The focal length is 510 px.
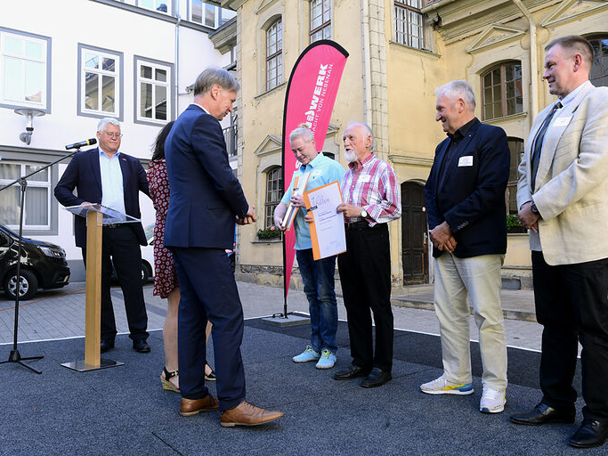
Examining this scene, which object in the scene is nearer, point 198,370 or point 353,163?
point 198,370

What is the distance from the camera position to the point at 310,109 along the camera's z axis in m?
6.72

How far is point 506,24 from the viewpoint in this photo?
31.8 feet

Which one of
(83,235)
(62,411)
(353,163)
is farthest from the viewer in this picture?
(83,235)

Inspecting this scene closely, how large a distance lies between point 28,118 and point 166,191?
12.2 meters

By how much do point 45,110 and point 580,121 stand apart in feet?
49.0

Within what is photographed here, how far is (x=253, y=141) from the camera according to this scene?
13.3 m

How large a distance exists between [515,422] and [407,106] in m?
8.25

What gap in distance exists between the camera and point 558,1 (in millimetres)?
8873

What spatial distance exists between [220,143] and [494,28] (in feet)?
29.1

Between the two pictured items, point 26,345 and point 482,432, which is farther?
point 26,345

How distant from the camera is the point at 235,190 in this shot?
9.15 feet

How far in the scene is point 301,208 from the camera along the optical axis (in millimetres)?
4279

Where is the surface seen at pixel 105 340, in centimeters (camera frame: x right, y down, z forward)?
(-182, 103, 472)

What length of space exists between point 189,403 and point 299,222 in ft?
5.99

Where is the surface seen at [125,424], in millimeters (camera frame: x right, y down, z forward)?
(-969, 1069, 2807)

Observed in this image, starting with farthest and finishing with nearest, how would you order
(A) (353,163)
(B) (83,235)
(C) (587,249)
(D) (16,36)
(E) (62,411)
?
(D) (16,36) → (B) (83,235) → (A) (353,163) → (E) (62,411) → (C) (587,249)

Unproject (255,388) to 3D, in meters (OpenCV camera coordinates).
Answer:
(-0.33, 1.09, 3.49)

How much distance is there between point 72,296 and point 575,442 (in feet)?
31.5

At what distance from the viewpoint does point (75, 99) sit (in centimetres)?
1489

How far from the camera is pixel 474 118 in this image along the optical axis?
3237 mm

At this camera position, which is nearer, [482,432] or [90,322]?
[482,432]

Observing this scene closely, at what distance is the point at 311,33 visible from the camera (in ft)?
37.9
